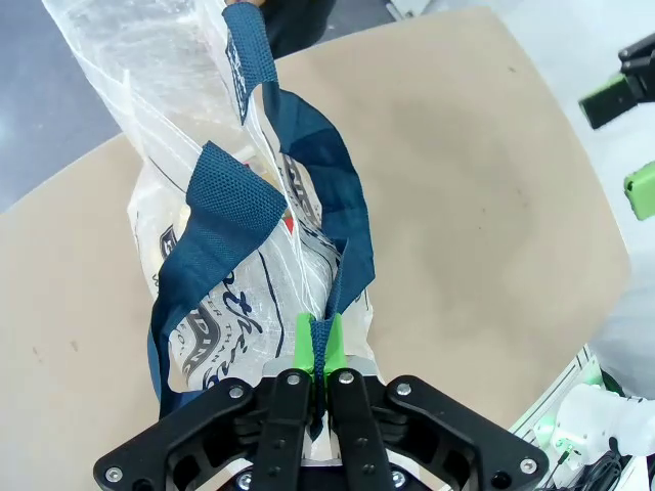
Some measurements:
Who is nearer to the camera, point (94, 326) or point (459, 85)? Point (94, 326).
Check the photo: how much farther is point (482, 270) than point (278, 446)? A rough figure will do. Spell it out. Sixteen inches.
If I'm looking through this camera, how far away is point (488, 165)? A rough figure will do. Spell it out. Twenty inches.
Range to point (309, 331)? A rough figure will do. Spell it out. Five inches.
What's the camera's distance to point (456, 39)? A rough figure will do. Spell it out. Twenty-one inches.
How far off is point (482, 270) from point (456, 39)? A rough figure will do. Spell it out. Sixteen inches.
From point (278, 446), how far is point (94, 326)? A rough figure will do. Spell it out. Fourteen inches.
